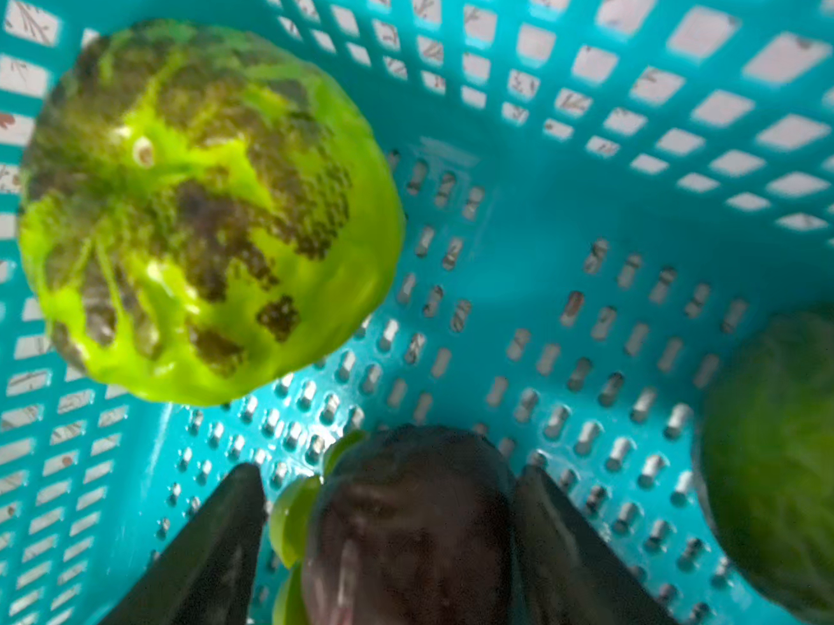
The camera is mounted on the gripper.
Distance from the end of the fingers to the teal perforated basket near (675, 85), please. Report lengths in centimeters.
Answer: 9.6 cm.
What is the fingertip distance to the larger green fruit near (212, 223)? Report lengths in centimeters.
Answer: 6.7 cm.
